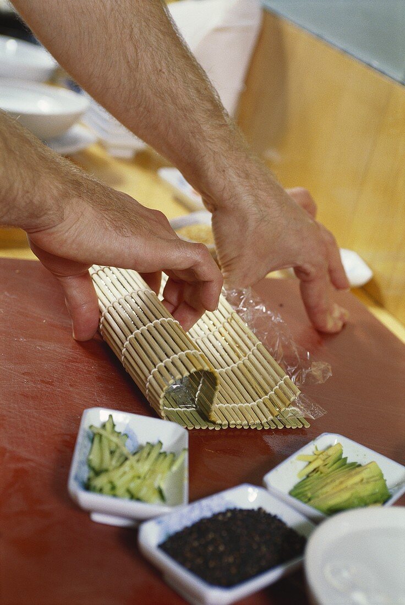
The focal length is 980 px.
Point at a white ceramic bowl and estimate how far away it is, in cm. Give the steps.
Position in the image: (135, 439)
Endpoints: (81, 507), (178, 424)
Apparent span = sqrt((178 - 81)^2 + (507 - 424)^2) = 128 px
Real span ≈ 9.0 cm
Depth = focal length * real span / apparent span = 980 * 9.0 / 128 = 68.9 cm
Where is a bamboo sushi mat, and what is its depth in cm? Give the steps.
Position in the image: (193, 359)
Endpoints: (90, 272), (306, 427)
Apparent span = sqrt((306 - 90)^2 + (427 - 272)^2) = 266 px
Real span ≈ 22.6 cm
Depth = focal length * real span / apparent span = 980 * 22.6 / 266 = 83.3 cm
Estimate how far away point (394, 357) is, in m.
1.004
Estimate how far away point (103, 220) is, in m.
0.783
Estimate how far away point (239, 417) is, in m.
0.814
